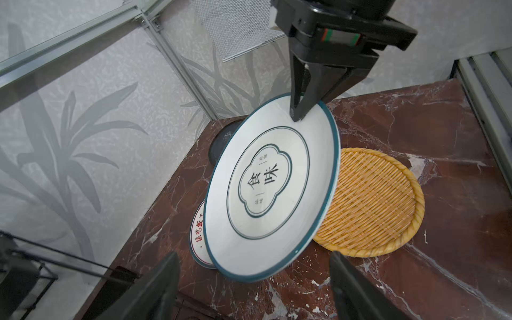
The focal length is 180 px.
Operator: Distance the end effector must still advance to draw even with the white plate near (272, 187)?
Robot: Roughly 9.9 centimeters
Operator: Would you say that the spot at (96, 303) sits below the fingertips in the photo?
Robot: Yes
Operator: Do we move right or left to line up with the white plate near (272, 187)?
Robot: Right
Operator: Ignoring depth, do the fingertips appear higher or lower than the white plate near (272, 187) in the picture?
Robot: Lower
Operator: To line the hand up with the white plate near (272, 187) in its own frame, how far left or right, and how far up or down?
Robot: Right by 1.9 centimeters / down by 2.6 centimeters
